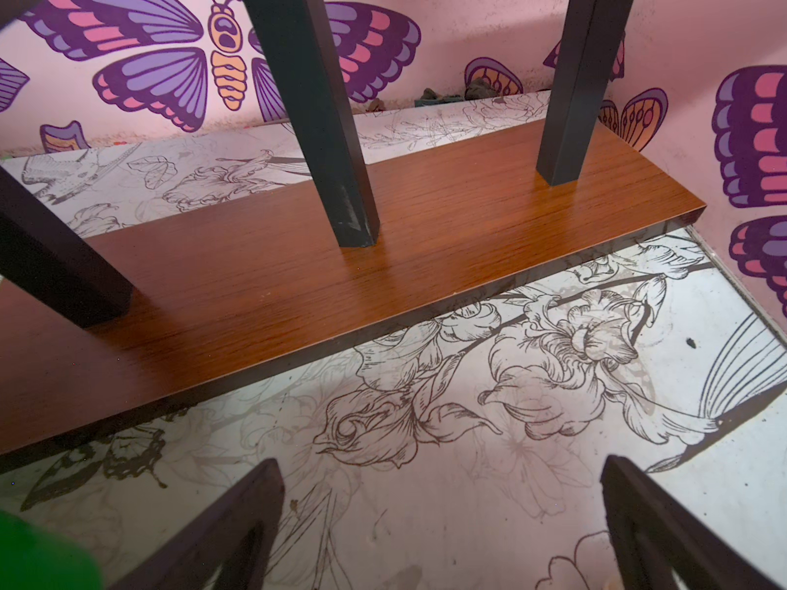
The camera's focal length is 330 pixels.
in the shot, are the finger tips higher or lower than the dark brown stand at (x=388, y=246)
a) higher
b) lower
b) lower
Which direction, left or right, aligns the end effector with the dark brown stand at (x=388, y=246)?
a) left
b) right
a) left
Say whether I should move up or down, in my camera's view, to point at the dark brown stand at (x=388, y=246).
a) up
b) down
a) up
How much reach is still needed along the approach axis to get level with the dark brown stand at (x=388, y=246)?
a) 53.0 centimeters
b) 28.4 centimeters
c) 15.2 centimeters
c) 15.2 centimeters
